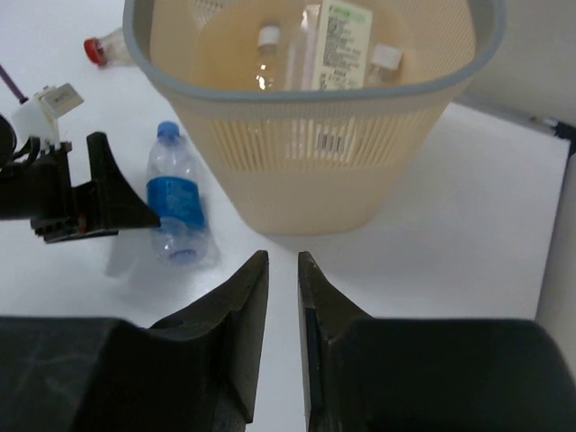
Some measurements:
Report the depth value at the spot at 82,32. About 0.641 m.
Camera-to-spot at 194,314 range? About 0.081 m.
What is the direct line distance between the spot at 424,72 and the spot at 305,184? About 0.161 m.
